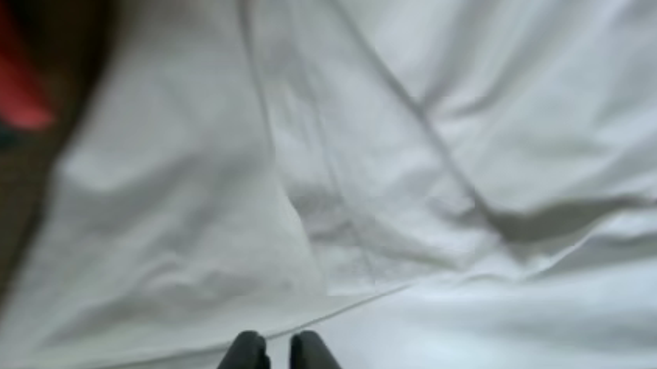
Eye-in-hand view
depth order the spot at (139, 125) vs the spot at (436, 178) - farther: The spot at (436, 178).
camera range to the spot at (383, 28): 7.7 in.
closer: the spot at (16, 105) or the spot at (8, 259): The spot at (16, 105).
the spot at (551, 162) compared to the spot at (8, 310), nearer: The spot at (8, 310).
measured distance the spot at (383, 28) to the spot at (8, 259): 6.5 in.
